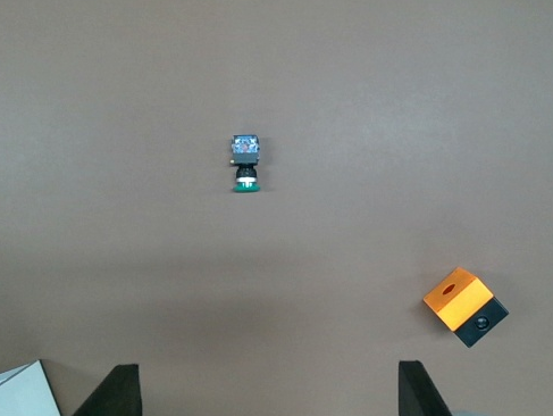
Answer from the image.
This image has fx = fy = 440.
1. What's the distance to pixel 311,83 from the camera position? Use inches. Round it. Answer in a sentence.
It's about 25 inches away.
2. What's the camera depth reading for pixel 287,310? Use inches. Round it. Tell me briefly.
About 26 inches.
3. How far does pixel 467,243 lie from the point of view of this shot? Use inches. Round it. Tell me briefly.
25 inches or so.
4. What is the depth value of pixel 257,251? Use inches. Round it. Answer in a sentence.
It's about 26 inches away.
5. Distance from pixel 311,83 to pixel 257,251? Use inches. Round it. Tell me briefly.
About 10 inches, straight-line.
